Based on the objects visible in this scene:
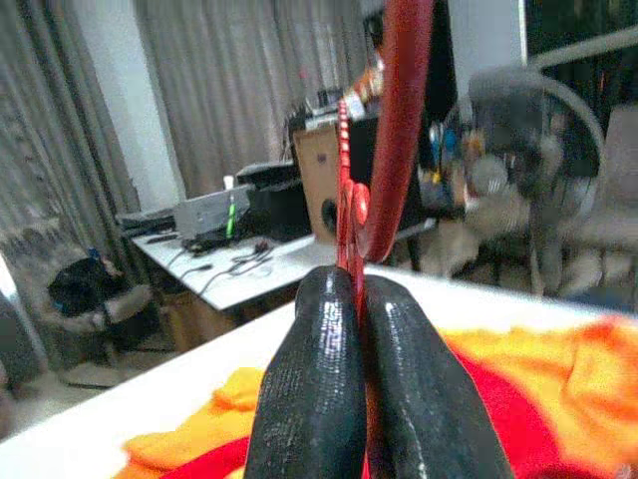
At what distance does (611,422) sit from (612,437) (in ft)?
0.06

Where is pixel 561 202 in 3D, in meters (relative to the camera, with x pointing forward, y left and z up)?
(0.982, -0.590, 0.091)

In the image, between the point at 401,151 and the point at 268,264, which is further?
the point at 268,264

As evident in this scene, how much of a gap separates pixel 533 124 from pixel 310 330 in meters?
1.05

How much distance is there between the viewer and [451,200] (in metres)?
1.14

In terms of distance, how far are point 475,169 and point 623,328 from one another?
640mm

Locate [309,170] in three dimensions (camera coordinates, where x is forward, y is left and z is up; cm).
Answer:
(122.0, 3.6, 20.9)

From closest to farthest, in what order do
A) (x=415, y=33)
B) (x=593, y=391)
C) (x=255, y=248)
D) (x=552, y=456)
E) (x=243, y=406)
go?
(x=415, y=33)
(x=552, y=456)
(x=593, y=391)
(x=243, y=406)
(x=255, y=248)

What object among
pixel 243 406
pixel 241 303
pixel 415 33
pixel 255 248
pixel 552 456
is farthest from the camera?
pixel 255 248

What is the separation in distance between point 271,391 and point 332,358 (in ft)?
0.03

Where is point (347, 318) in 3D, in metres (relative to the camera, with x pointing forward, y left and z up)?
(0.071, -0.005, -0.014)

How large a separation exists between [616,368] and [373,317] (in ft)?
1.29

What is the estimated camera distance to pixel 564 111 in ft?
2.95

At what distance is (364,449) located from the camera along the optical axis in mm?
58

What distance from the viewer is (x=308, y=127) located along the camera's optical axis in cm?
119.0

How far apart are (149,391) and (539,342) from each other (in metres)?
0.53

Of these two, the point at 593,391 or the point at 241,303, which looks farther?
the point at 241,303

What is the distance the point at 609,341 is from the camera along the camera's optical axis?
1.284ft

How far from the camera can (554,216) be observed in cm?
100.1

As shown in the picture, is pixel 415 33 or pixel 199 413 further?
pixel 199 413

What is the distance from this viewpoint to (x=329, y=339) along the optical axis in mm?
65

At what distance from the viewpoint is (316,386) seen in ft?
0.19

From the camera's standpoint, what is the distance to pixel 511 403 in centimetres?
31.9
